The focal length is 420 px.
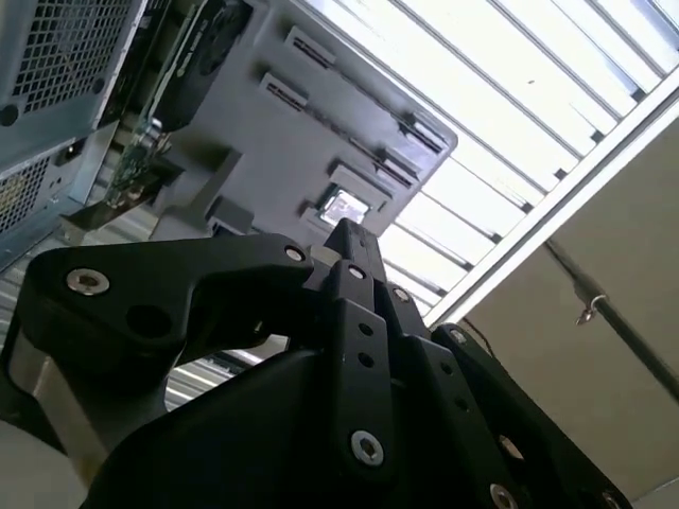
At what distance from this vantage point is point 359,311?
0.098m

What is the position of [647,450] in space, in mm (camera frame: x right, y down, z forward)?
(1313, 835, 1765)

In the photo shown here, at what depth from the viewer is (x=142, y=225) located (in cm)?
39.5

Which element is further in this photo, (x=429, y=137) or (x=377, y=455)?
(x=429, y=137)

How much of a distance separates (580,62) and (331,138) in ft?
0.662

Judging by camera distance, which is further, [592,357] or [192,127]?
[592,357]

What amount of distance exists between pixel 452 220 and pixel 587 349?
1.346 m

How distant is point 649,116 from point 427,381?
1.242ft

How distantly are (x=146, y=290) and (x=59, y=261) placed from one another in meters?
0.015

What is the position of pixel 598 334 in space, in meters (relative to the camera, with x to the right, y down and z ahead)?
(0.875, 0.272, 1.398)

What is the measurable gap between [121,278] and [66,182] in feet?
1.090

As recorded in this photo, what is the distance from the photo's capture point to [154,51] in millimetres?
313

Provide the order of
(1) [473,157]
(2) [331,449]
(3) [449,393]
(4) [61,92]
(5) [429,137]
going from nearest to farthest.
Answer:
(2) [331,449], (3) [449,393], (4) [61,92], (5) [429,137], (1) [473,157]

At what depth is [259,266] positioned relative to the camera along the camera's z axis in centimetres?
9.8

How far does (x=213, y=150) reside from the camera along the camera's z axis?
0.349 meters

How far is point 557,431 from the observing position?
0.294 feet

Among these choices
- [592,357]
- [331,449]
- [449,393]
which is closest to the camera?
[331,449]

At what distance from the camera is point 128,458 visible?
0.053m

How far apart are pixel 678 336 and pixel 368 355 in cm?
126.7

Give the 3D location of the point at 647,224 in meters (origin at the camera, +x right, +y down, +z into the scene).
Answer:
(0.696, -0.067, 0.934)

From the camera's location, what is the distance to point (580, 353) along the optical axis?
1462mm

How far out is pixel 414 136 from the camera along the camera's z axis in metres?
0.322

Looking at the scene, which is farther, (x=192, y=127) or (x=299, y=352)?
(x=192, y=127)
